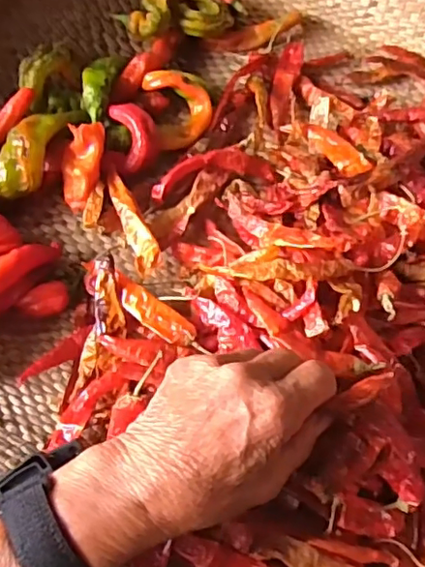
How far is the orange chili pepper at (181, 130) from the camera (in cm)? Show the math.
Endpoints: (165, 69), (188, 146)
Actual span ≈ 7.0 cm
Span in the image = √((188 − 165)² + (146 − 69)²) = 80 px
Focal length ≈ 570 px
Distance from the camera = focal length × actual span / span in the image = 570 × 7.0 / 80 = 49.9 cm
